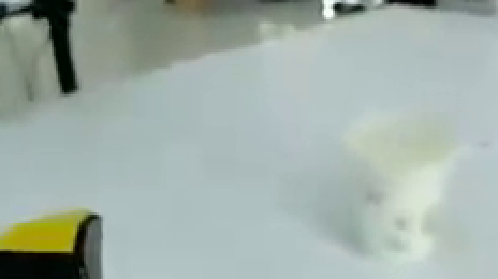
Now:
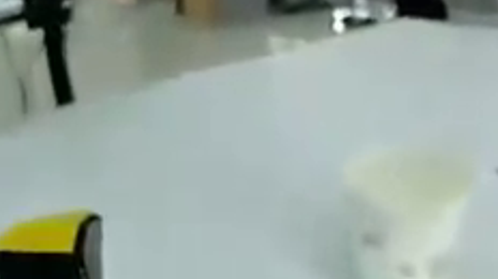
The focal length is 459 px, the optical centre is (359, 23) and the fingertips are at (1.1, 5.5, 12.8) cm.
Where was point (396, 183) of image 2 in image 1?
[393, 149]
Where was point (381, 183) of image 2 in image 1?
[379, 149]
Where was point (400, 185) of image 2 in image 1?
[397, 150]
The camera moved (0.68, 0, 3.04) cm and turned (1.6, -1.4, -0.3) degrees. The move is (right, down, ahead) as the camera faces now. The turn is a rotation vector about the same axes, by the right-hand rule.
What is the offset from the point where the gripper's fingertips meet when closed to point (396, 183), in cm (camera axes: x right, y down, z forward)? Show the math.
In image 1: (393, 149)
Lens distortion: too large to triangulate
Depth by eye ≈ 25.0 cm
Right of the camera ≈ 2.1 cm
Down from the camera ≈ 9.1 cm
Offset = (right, down, depth) - fingertips = (2.1, 9.1, 25.0) - (1.1, 5.5, 12.8) = (1.0, 3.6, 12.2) cm
Is that point where the fingertips would close? no
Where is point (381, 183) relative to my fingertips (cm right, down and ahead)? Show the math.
In image 1: (379, 149)
Lens distortion: too large to triangulate
Depth by eye ≈ 24.7 cm
Right of the camera ≈ 1.2 cm
Down from the camera ≈ 9.0 cm
Offset = (right, down, depth) - fingertips = (1.2, 9.0, 24.7) - (1.1, 5.5, 12.8) = (0.1, 3.5, 11.9) cm
Is that point where the fingertips would close? no
